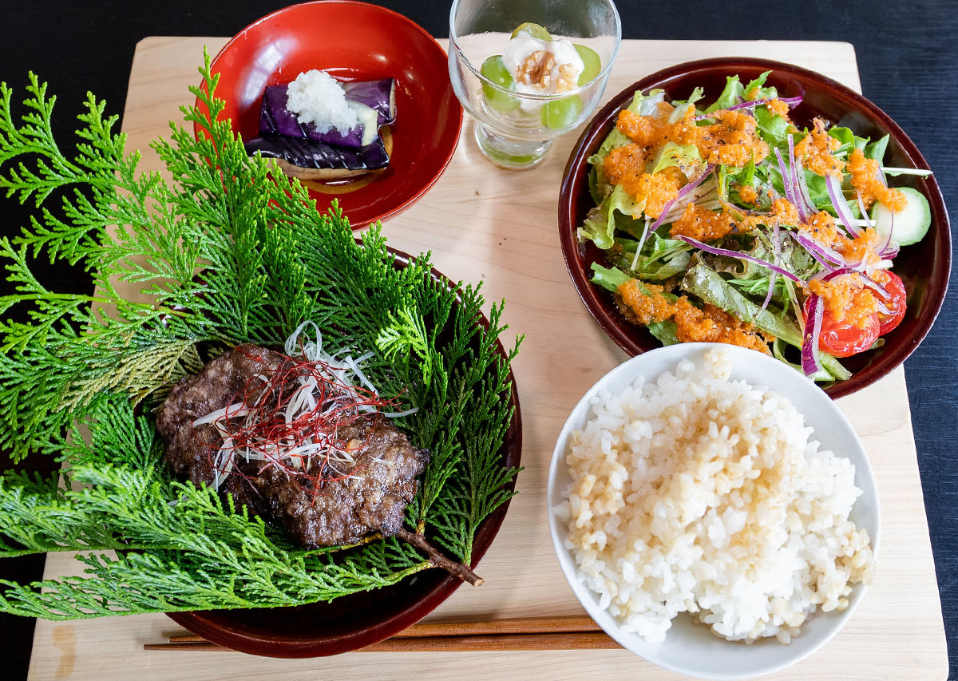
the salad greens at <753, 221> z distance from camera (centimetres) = 37.3
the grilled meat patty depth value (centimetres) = 33.7
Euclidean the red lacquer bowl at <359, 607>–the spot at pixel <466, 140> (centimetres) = 22.5
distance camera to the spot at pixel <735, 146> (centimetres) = 37.4
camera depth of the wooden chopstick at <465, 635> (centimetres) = 36.6
